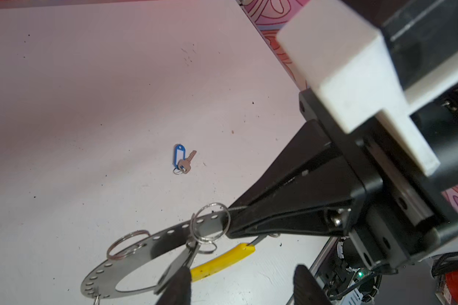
[request] Tell me whether the jaws would still fall short of the blue-tagged key at (180, 158) once pushed 68 centimetres along their axis. Yes or no?
[reply] No.
[request] sideways move needed to align with the blue-tagged key at (180, 158)? A rough figure will do.
[reply] Left: 12 centimetres.
